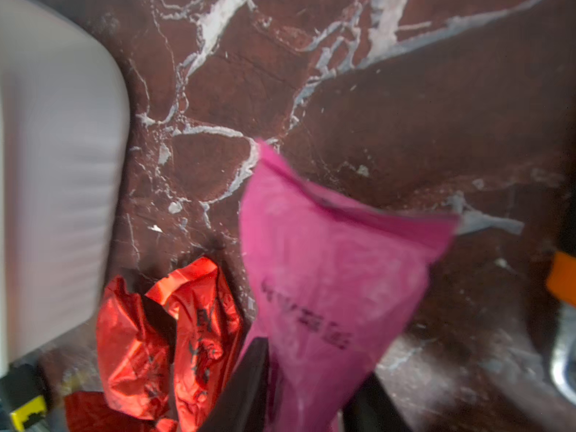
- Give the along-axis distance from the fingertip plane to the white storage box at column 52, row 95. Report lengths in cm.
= 7.4
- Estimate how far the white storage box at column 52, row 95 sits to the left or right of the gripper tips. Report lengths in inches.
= 5.1 left
